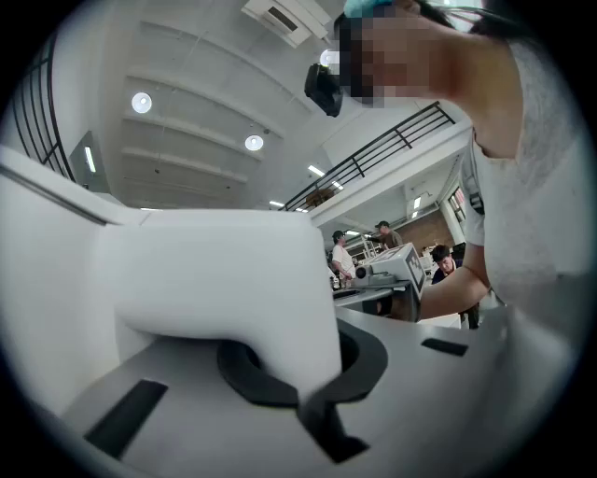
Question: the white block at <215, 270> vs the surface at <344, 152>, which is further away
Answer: The surface at <344, 152>.

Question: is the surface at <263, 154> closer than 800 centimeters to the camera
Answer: Yep.

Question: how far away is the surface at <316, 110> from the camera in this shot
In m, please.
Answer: 2.672 meters.

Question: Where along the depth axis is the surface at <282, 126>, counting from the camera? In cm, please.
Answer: 300.7 centimeters.

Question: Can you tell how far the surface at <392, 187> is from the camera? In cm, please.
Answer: 211.2 centimeters.

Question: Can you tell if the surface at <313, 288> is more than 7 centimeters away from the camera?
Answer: Nope.

